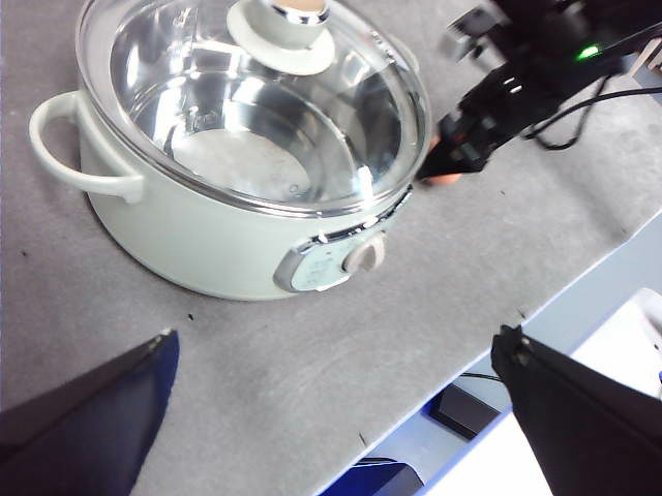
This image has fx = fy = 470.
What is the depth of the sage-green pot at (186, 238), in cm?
29.4
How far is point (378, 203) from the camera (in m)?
0.304
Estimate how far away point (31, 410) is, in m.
0.086
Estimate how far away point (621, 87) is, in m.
0.839
